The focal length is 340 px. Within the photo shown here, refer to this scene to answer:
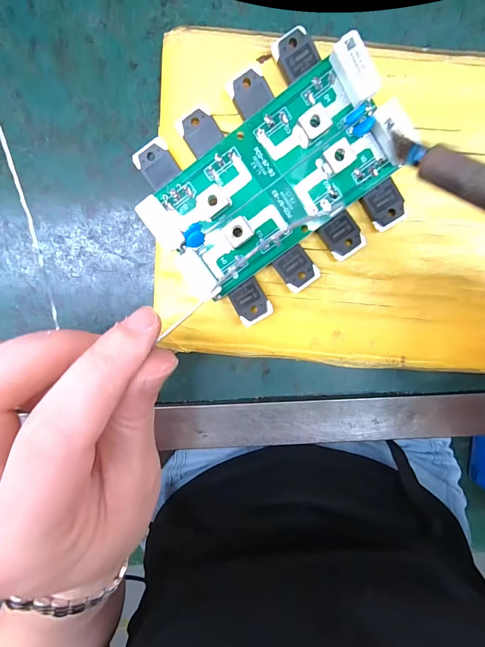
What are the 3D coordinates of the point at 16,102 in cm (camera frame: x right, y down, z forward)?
(-10.7, -10.4, 15.9)

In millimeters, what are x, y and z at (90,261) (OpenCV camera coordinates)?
(-78, -32, 173)

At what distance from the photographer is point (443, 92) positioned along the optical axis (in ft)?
0.484

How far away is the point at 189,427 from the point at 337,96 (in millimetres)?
170

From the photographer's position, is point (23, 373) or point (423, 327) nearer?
point (23, 373)

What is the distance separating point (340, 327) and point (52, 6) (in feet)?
0.657

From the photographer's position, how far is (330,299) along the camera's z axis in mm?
162

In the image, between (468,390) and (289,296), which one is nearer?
(289,296)

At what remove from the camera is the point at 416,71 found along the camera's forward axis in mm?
146

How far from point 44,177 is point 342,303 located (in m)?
0.159

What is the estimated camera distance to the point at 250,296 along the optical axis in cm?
15.5

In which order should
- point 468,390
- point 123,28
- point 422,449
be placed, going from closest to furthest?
point 123,28 < point 468,390 < point 422,449

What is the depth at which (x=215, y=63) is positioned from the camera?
0.145m

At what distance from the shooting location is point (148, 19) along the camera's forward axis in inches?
6.11

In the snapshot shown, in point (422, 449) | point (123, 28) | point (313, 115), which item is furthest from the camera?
point (422, 449)

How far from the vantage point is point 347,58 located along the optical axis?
12.8cm

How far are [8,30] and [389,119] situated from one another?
0.578 feet

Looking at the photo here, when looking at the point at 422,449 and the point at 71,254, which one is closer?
the point at 71,254

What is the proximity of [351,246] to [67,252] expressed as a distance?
0.140m

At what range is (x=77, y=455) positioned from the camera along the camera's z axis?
92mm

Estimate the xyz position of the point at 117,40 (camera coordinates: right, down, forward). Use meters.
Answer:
(-0.058, -0.132, 0.157)

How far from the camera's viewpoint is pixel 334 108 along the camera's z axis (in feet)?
0.459
